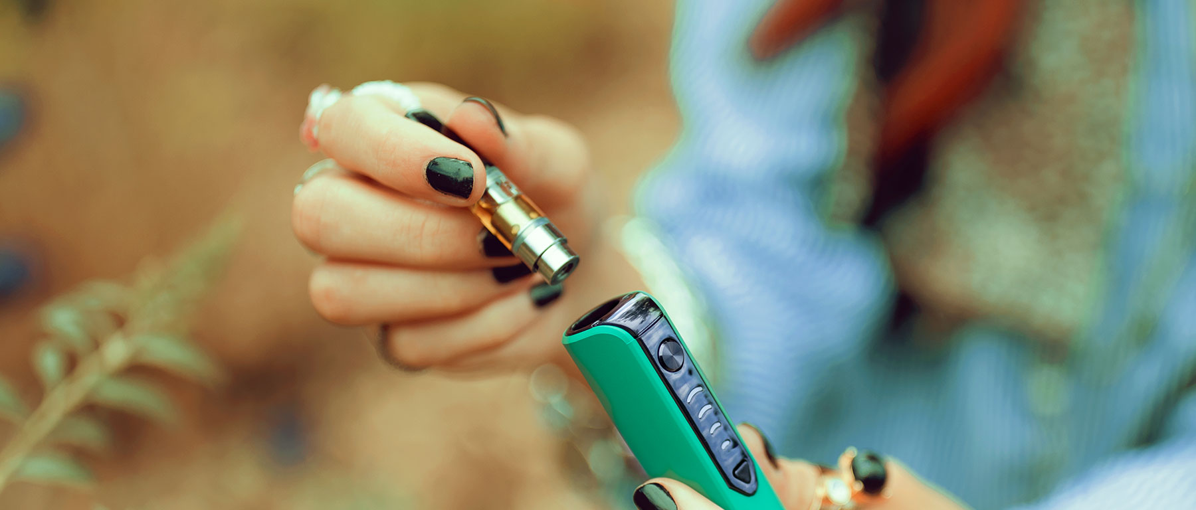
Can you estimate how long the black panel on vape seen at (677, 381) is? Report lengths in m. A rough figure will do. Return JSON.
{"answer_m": 0.06}
